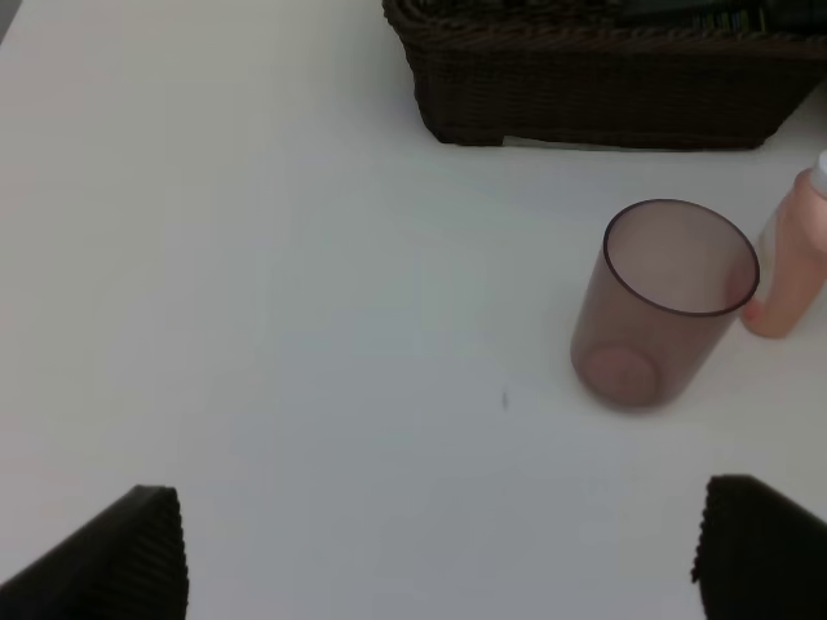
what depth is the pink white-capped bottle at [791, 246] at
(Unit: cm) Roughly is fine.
about 43 cm
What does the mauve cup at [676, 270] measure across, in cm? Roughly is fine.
about 7 cm
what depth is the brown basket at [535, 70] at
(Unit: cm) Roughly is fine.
about 49 cm
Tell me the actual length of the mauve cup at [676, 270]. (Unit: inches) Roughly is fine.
about 4 in
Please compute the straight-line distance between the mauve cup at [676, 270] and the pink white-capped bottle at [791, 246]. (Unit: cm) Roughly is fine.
about 7 cm
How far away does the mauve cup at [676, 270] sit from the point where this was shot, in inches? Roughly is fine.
about 16 in
